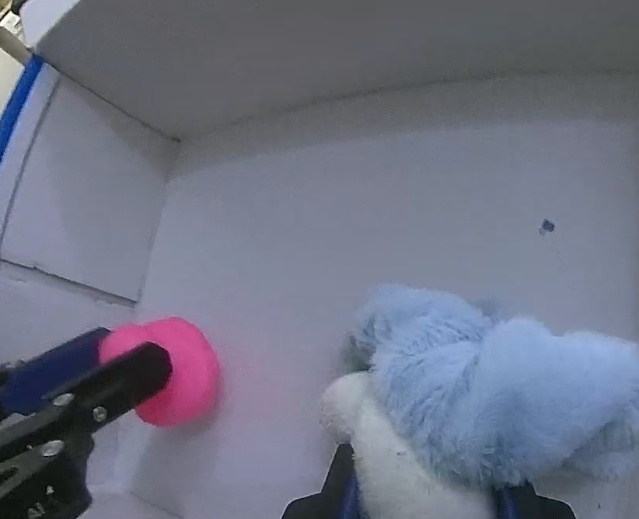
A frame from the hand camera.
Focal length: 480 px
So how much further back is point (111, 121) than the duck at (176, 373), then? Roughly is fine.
Estimated 0.08 m.
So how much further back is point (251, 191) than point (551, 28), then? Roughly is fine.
Estimated 0.09 m.
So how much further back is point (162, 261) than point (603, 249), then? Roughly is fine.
Estimated 0.13 m.
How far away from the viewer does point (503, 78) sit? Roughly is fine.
0.19 m from the camera.
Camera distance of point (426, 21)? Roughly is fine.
It's 0.17 m away.
